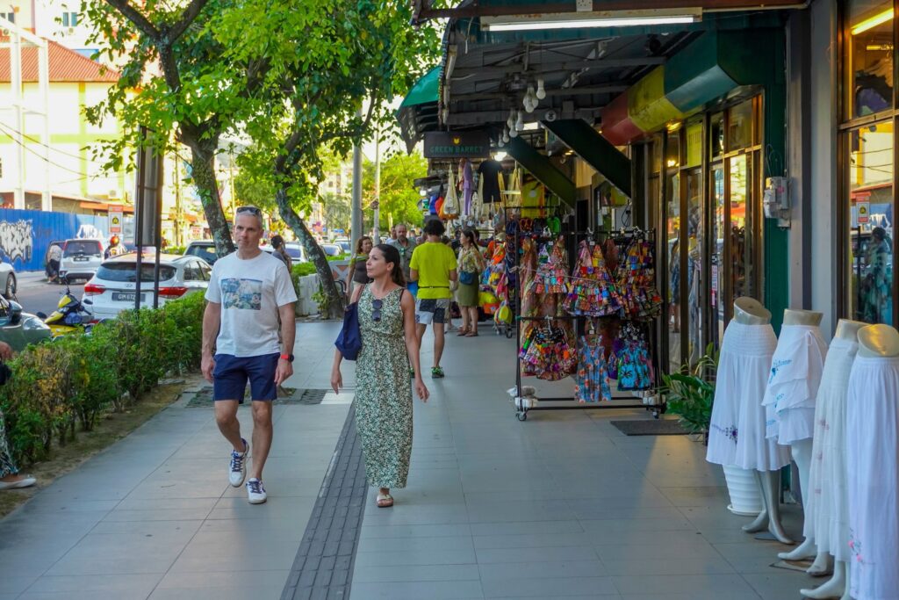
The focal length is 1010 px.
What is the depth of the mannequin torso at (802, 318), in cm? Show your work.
Endpoints: (783, 316), (822, 319)
Real size ≈ 20.1 cm
Apparent size = sqrt((822 - 783)^2 + (319 - 316)^2) = 39 px
Distance = focal length * real size / apparent size = 1010 * 20.1 / 39 = 520.5 cm
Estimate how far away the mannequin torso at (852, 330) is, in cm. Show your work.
Endpoints: (838, 321), (867, 324)
Real size ≈ 13.4 cm
Apparent size = sqrt((867 - 838)^2 + (324 - 321)^2) = 29 px
Distance = focal length * real size / apparent size = 1010 * 13.4 / 29 = 466.7 cm
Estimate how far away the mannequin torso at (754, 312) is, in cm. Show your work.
Endpoints: (733, 315), (770, 315)
Real size ≈ 21.4 cm
Apparent size = 770 - 733 = 37 px
Distance = focal length * real size / apparent size = 1010 * 21.4 / 37 = 584.2 cm
